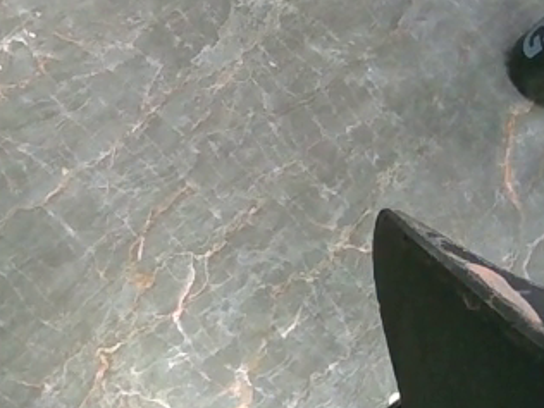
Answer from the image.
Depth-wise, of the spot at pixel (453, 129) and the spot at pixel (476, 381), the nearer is the spot at pixel (476, 381).
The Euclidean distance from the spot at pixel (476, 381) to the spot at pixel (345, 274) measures 15.1 inches.
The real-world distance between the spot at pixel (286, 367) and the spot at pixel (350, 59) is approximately 8.9 inches.
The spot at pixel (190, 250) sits 17.5 inches from the camera.
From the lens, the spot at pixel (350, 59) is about 21.5 inches away.
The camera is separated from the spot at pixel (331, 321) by 18.7 inches.
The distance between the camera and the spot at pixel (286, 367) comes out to 17.8 inches.
